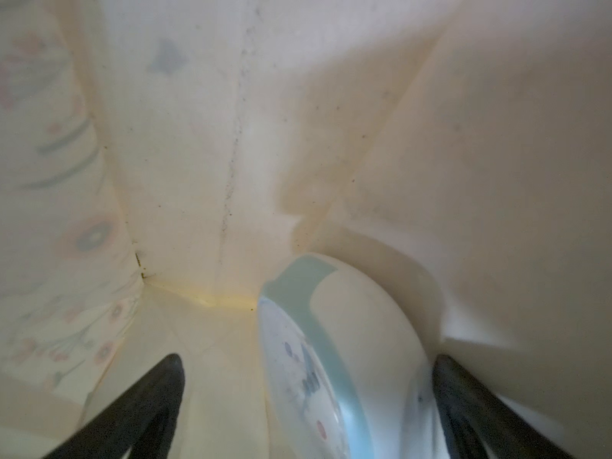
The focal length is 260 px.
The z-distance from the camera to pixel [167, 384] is 9 centimetres.
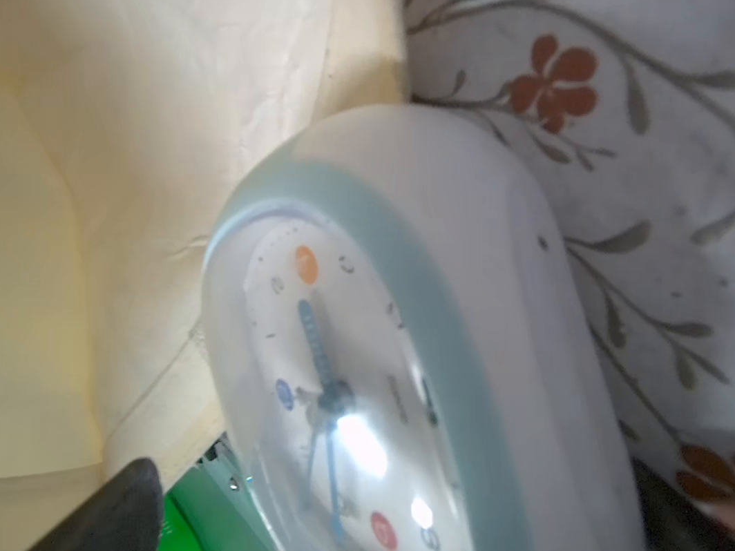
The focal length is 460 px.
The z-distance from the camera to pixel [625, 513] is 7 centimetres.
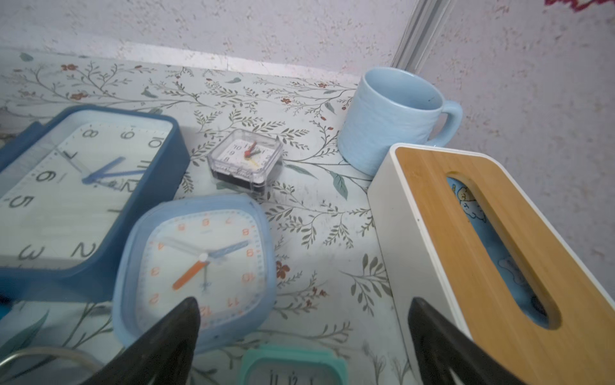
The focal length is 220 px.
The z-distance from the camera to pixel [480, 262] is 15 centimetres.
